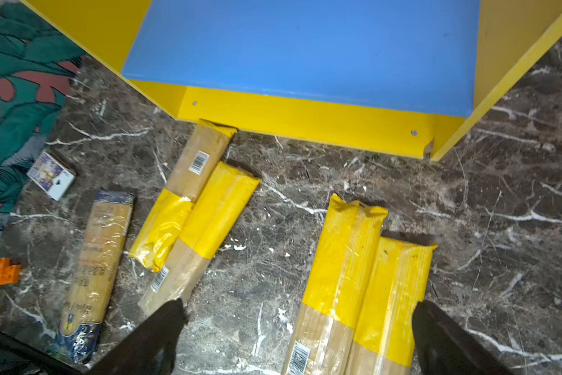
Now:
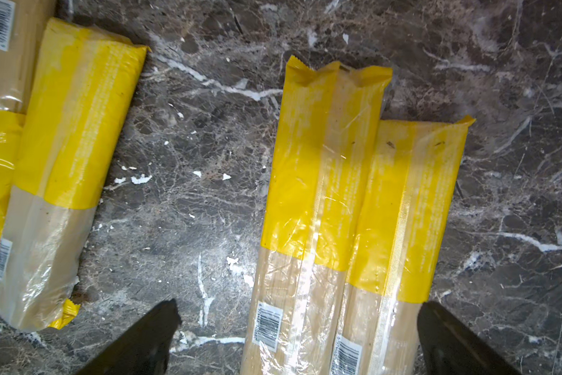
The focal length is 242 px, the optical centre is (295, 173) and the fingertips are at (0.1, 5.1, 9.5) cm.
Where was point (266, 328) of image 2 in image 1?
[297, 362]
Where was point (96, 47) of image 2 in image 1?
[238, 178]
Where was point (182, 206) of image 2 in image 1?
[258, 268]
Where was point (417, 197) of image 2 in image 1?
[400, 287]
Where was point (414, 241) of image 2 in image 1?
[398, 317]
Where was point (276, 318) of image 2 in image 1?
[305, 355]
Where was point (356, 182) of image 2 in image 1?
[363, 270]
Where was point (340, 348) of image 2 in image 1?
out of view
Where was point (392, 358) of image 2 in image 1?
out of view
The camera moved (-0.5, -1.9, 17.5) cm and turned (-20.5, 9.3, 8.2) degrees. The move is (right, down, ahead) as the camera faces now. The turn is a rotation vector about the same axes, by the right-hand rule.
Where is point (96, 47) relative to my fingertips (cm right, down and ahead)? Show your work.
Match in image 1: (238, 178)
Lens distortion: small
Corrected for the turn = (238, 178) rotated by (20.5, -9.3, -8.2) degrees = (185, 98)
Disparity in x = 185 − 96 = 89 px
Pixels from centre = 185 − 295 = -110 px
Depth = (focal length × move right − pixels from centre × move ahead) ÷ disparity = (242 × (-0.5) − (-110) × 17.5) ÷ 89 = (-121 − (-1925)) ÷ 89 = 1804 ÷ 89 = 20.3 cm
Right of the camera ≈ -16.8 cm
Down from the camera ≈ -9.8 cm
From the fingertips = (right, down, depth) − fingertips = (-16.8, -9.8, 20.3) − (0.1, 5.1, 9.5) = (-16.9, -14.9, 10.8) cm
Between the fingers? no
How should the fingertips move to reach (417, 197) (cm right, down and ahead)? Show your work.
Match in image 1: (400, 287)
Lens distortion: small
Corrected for the turn = (400, 287) rotated by (20.5, -9.3, -8.2) degrees = (357, 179)
Disparity in x = 357 − 417 = -60 px
Pixels from centre = 357 − 295 = 62 px
Depth = (focal length × move right − pixels from centre × move ahead) ÷ disparity = (242 × (-0.5) − 62 × 17.5) ÷ (-60) = (-121 − 1085) ÷ (-60) = -1206 ÷ (-60) = 20.1 cm
Right of the camera ≈ 10.1 cm
Down from the camera ≈ 1.8 cm
From the fingertips = (right, down, depth) − fingertips = (10.1, 1.8, 20.1) − (0.1, 5.1, 9.5) = (10.0, -3.3, 10.6) cm
Between the fingers? no
